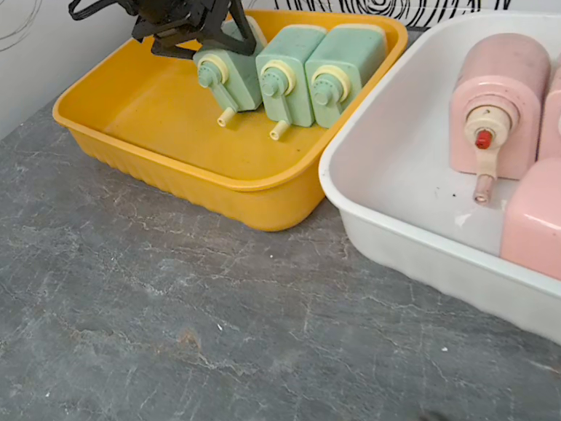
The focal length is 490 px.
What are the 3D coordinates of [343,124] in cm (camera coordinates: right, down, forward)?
(4.5, -6.4, 39.7)

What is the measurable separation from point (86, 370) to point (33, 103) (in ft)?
1.777

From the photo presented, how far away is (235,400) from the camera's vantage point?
1.124ft

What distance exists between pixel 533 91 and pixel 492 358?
0.543ft

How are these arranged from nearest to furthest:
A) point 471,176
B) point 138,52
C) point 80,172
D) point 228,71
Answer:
point 471,176
point 228,71
point 80,172
point 138,52

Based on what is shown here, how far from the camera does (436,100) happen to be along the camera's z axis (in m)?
0.472

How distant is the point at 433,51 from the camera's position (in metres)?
0.458

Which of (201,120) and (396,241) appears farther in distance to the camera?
(201,120)

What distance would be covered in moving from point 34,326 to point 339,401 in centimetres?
26.4

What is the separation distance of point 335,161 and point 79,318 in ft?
0.817

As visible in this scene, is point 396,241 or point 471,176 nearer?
point 396,241

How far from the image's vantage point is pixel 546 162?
12.69 inches

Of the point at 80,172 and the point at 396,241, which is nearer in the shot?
the point at 396,241

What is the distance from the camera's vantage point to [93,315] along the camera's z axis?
40.9 centimetres

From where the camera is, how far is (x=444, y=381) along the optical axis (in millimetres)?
334

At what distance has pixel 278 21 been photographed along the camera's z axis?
56.4 centimetres

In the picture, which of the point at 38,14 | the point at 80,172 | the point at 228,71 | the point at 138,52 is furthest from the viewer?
the point at 38,14

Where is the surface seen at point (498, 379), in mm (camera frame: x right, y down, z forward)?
(121, 89, 331)

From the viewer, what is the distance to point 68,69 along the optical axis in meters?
0.786

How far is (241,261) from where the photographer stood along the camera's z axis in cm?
42.2

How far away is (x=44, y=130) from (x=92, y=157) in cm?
14.1

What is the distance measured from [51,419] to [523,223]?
0.336 m

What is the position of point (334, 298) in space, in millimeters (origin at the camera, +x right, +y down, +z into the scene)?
(35, 58, 384)
